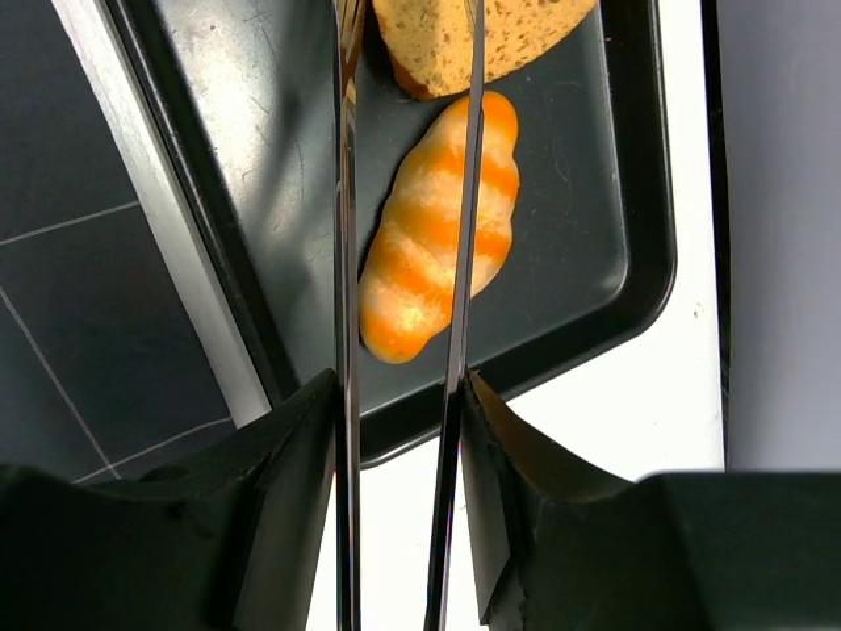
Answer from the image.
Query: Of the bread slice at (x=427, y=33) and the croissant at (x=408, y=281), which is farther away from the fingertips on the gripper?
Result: the bread slice
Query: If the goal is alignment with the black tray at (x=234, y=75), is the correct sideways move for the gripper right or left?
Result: left
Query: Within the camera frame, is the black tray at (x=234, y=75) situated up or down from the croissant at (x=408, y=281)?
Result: up
